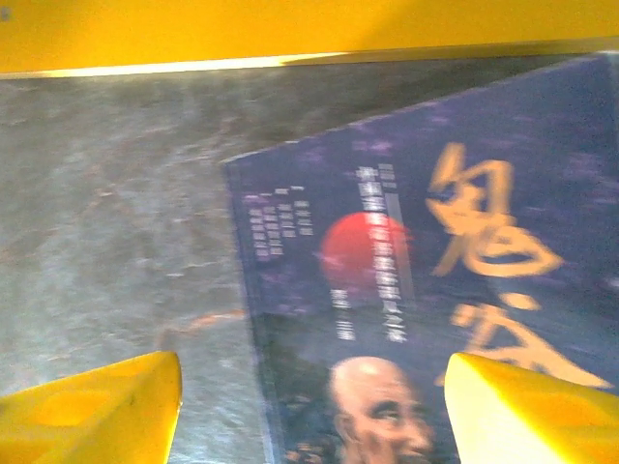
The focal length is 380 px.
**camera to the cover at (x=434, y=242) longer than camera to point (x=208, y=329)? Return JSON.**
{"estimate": false}

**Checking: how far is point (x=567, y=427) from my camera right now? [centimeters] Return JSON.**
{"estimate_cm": 6.0}

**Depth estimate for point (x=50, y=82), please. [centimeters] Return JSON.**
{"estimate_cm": 24.4}

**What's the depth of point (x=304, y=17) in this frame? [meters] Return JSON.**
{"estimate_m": 0.155}

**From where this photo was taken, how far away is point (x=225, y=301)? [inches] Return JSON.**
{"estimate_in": 7.9}

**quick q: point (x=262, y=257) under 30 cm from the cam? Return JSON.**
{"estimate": true}

